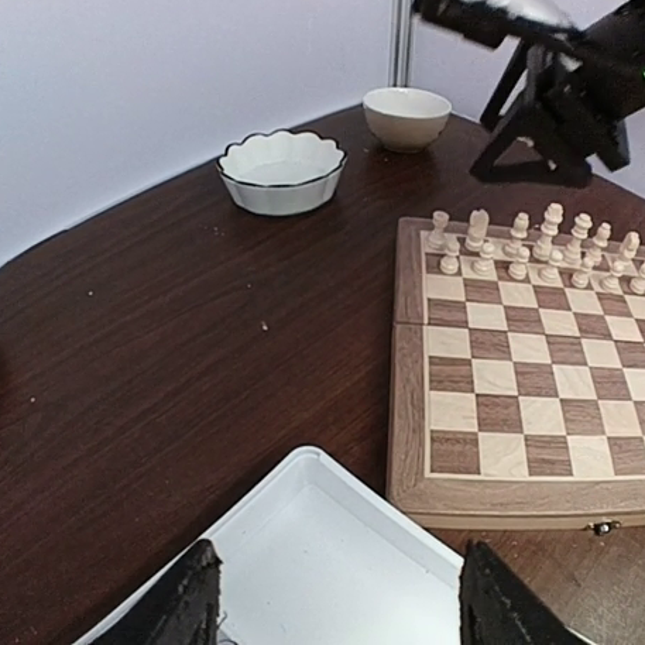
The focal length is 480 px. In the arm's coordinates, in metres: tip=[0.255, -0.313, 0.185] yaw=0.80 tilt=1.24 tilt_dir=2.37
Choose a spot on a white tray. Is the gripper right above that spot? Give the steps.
White tray: pixel (325, 566)
Spot straight below the gripper: below the picture
Error right in the picture: about -0.008 m
Error up in the picture: about 0.050 m
Picture right, in the arm's axes = (cos(yaw), sin(yaw)) = (cos(0.80), sin(0.80)) = (0.697, 0.717)
Picture up, in the arm's axes = (-sin(yaw), cos(yaw)) = (-0.717, 0.697)
Move = error right * picture right + error up * picture up = -0.008 * (0.697, 0.717) + 0.050 * (-0.717, 0.697) = (-0.041, 0.029) m
New position = tip + move = (0.255, -0.313) + (-0.041, 0.029) = (0.214, -0.284) m
Length of the move = sqrt((-0.041)^2 + 0.029^2) = 0.050 m
Lined up (within 0.02 m)? 0.050 >= 0.02, so no
